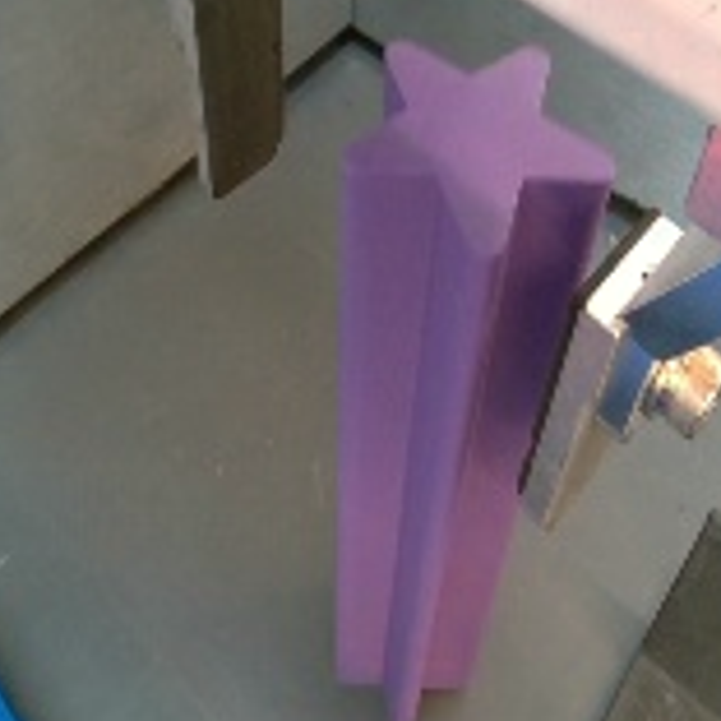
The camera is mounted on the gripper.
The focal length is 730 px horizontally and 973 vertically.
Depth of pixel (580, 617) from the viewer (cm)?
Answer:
24.1
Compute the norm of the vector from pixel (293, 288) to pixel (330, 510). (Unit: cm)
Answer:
8.6
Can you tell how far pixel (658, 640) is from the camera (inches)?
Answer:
8.9
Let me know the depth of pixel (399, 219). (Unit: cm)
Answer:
12.1
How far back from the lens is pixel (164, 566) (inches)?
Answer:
9.6
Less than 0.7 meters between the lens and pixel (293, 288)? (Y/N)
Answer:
Y
